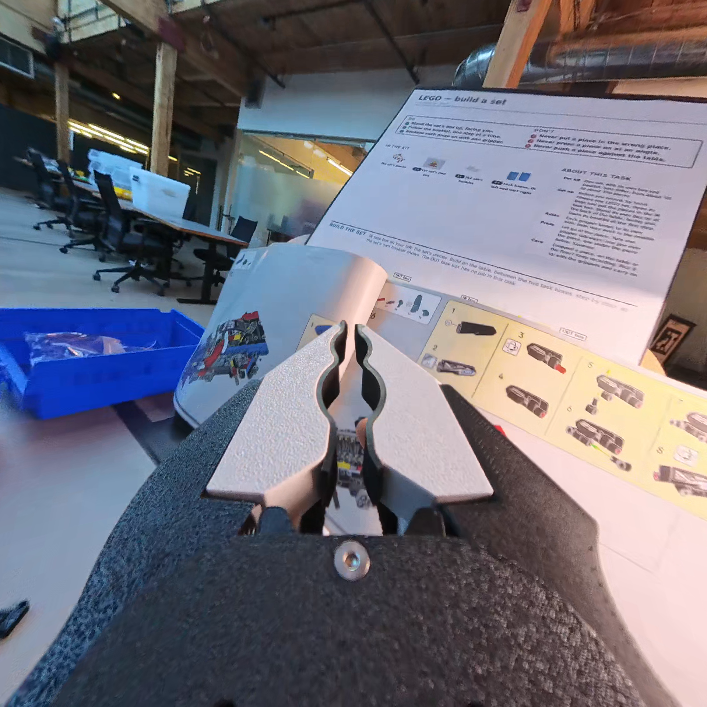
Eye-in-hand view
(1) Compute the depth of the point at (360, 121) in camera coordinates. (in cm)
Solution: 394.0 cm
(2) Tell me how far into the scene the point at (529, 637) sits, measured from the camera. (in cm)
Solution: 4.2 cm
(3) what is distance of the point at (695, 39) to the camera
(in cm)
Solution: 172.1 cm
